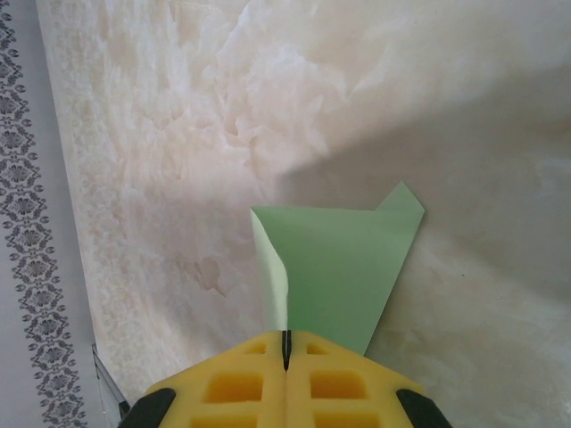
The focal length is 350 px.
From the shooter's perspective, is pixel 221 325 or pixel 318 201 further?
pixel 221 325

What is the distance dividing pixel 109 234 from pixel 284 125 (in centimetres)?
38.1

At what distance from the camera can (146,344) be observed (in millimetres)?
410

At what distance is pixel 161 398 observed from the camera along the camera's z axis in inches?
2.39

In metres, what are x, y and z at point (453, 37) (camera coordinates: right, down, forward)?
(0.050, -0.054, 0.104)

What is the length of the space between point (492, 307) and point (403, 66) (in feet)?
0.272

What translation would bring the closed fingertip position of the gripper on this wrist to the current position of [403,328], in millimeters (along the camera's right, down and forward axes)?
(45, 7, 41)

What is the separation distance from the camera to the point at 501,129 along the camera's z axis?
3.88 inches

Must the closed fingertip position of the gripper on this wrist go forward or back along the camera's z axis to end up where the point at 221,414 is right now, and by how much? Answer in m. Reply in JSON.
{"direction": "back", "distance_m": 0.036}

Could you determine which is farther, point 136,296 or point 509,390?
point 136,296

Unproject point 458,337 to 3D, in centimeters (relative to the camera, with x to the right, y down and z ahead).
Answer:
(5.9, 4.1, 11.9)

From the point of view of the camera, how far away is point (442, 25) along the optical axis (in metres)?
0.106

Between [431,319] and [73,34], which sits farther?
[73,34]

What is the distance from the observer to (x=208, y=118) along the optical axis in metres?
0.219

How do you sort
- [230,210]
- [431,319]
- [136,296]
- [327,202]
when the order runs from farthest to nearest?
1. [136,296]
2. [230,210]
3. [327,202]
4. [431,319]

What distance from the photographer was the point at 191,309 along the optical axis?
29.0 centimetres

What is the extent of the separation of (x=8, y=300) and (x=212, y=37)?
2.223 ft

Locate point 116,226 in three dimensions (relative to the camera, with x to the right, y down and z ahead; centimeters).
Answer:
(-20.7, 1.1, 42.8)

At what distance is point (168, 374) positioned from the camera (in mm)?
367

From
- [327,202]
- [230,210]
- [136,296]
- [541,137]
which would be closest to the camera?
[541,137]

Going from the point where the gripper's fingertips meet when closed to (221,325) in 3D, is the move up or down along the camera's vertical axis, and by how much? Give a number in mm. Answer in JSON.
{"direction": "down", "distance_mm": 42}

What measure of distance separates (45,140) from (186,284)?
545mm

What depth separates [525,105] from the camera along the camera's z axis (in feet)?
0.306

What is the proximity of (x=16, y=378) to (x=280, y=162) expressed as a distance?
761 millimetres

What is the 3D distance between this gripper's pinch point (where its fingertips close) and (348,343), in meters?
0.059

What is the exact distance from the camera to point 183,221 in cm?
27.4

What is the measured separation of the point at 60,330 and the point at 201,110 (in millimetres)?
668
